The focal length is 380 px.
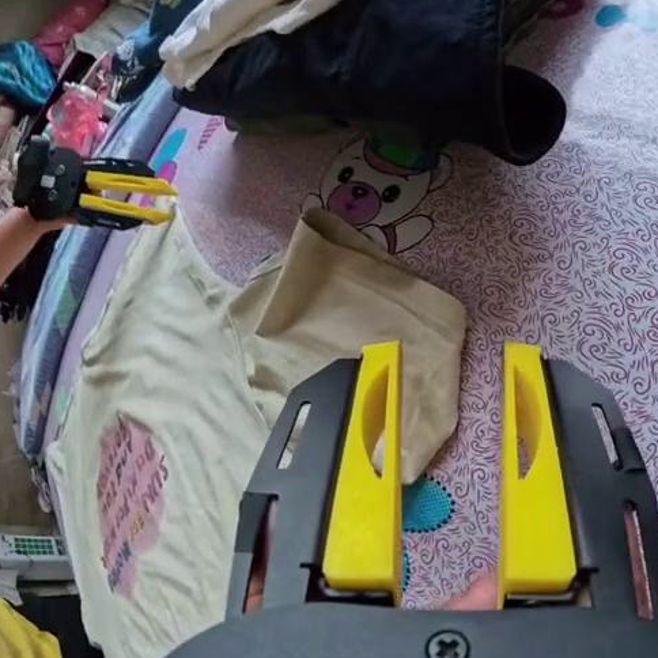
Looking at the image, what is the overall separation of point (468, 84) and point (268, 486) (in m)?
0.153

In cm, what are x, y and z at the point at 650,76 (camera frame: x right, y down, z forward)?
(17.4, -15.8, 14.1)

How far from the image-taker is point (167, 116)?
721 mm

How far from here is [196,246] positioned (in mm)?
412

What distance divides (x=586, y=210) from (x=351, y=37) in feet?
0.479

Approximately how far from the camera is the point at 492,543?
149 mm

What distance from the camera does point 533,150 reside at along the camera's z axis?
0.139m

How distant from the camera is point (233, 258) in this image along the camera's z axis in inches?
13.92

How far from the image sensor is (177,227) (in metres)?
0.470

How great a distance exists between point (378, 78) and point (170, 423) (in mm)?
321

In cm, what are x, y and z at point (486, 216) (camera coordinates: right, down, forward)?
(8.3, -6.3, 19.2)

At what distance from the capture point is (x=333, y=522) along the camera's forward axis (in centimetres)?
6.8

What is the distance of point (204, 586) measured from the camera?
0.864 ft

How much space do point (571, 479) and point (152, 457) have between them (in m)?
0.382

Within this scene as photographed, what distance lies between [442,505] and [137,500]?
0.342 meters

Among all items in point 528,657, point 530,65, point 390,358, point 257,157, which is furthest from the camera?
point 257,157

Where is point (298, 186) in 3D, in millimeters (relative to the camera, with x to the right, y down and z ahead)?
(-30, -119, 318)

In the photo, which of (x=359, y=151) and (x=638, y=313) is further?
(x=359, y=151)

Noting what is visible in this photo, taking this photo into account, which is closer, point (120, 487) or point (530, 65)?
point (530, 65)

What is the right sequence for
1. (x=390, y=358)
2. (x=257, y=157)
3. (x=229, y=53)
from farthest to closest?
(x=257, y=157) > (x=229, y=53) > (x=390, y=358)

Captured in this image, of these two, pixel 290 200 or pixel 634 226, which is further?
pixel 290 200

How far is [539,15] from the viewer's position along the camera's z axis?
0.682 ft
